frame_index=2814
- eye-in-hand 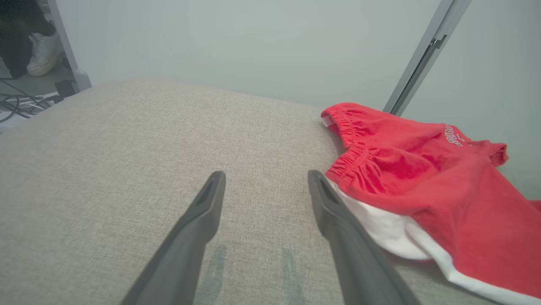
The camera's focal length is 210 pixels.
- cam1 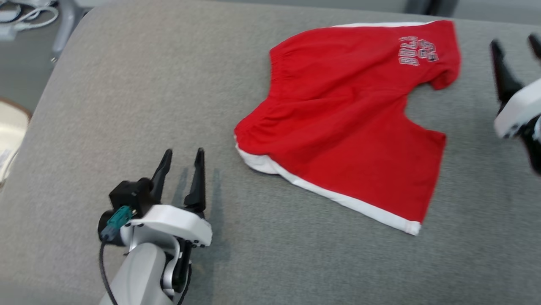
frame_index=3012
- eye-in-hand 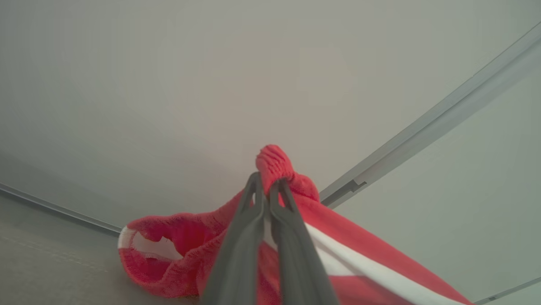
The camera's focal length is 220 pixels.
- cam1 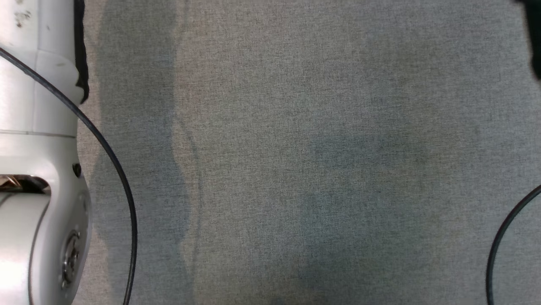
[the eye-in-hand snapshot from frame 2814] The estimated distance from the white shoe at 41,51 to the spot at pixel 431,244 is 1.62 m.
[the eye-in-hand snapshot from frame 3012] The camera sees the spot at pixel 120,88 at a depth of 0.27 m.
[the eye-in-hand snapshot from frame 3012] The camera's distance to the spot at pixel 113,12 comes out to 0.22 m.
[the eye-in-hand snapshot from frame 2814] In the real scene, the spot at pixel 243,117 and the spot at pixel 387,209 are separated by 0.20 m, point to point.
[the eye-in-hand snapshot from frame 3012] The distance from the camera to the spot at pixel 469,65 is 0.28 m.
